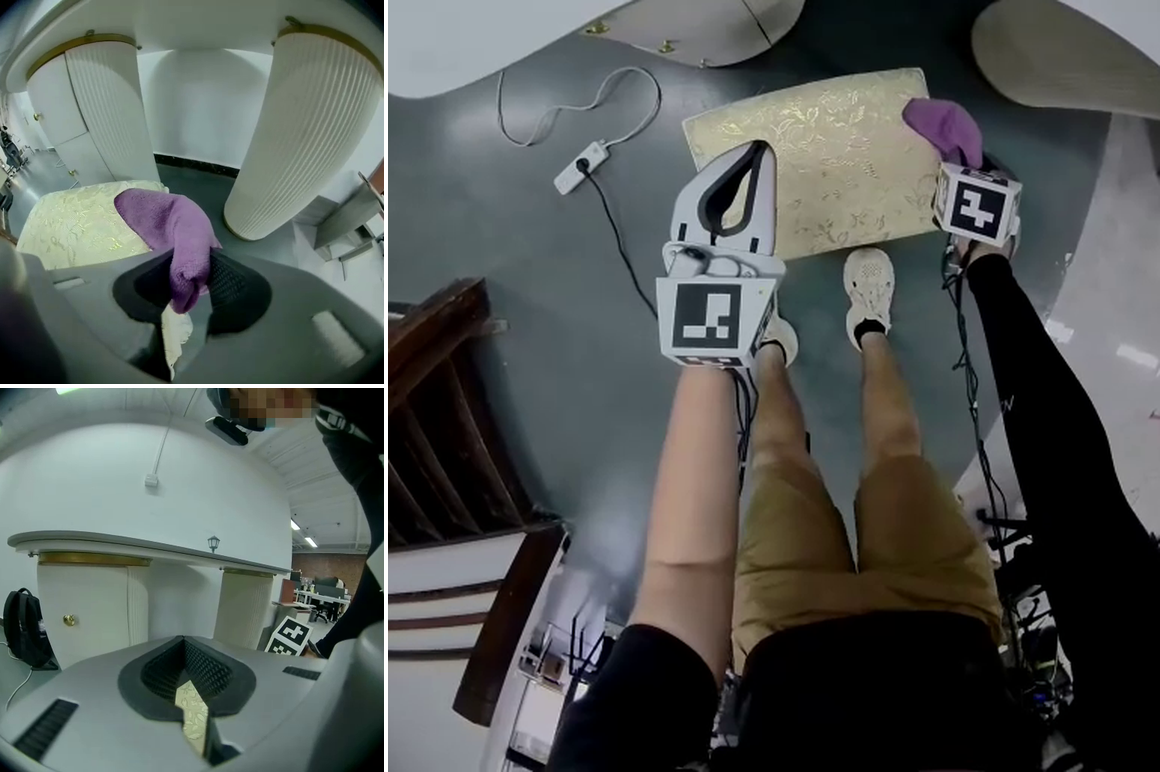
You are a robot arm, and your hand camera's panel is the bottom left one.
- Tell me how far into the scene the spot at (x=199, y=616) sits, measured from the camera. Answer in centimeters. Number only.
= 89.4
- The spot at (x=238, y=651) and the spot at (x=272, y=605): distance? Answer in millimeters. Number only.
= 1569
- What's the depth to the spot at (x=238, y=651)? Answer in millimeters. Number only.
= 77
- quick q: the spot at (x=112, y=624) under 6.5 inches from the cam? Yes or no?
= no
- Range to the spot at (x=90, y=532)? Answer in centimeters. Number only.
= 12.3
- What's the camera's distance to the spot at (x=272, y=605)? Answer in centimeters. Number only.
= 126.6
